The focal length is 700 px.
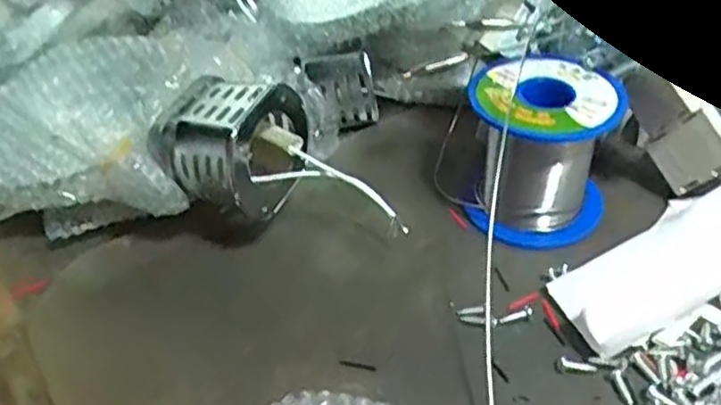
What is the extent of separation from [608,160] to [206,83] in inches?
8.25

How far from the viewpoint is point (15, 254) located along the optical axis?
0.339 metres

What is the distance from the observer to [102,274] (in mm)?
320

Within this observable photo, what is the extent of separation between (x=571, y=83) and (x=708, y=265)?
0.312 ft

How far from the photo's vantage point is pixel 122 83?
0.371m

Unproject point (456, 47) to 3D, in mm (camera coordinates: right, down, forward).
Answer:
(50, -81, 364)

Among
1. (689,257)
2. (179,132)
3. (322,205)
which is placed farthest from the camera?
(322,205)

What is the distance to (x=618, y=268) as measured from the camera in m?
0.290

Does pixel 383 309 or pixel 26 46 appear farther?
pixel 26 46

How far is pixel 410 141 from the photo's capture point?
1.285 feet

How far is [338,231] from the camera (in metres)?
0.342

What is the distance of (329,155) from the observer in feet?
1.254

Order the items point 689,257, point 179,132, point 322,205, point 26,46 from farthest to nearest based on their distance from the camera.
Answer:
1. point 26,46
2. point 322,205
3. point 179,132
4. point 689,257

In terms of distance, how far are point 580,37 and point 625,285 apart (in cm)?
11.6

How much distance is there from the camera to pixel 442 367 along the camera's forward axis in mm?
273

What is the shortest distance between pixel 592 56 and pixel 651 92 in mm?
31

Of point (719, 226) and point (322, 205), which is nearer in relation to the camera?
point (719, 226)

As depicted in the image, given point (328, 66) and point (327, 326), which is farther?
point (328, 66)

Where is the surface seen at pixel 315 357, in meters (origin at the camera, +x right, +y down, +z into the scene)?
(-0.018, 0.061, 0.276)

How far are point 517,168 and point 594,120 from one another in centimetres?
4.2

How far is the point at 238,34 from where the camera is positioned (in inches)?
16.37

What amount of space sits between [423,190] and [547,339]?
0.344 feet

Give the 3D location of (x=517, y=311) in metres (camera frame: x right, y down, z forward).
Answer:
(0.065, 0.045, 0.286)
